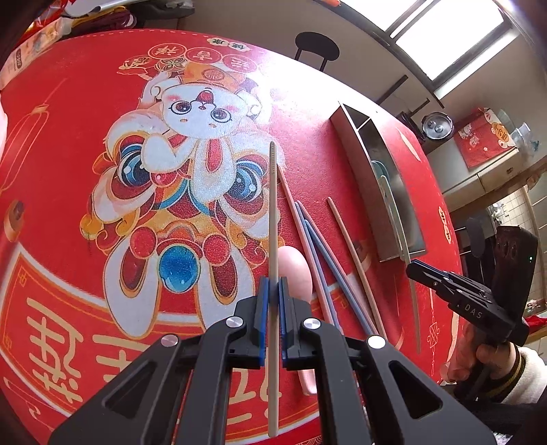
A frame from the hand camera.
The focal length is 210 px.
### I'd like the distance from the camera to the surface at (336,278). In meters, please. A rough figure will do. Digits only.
0.22

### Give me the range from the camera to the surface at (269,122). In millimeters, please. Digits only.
265

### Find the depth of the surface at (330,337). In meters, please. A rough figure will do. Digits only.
0.07

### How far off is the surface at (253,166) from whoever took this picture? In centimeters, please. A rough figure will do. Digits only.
23

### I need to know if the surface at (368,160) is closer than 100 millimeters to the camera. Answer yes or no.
no

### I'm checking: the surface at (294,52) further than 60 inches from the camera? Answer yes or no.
no

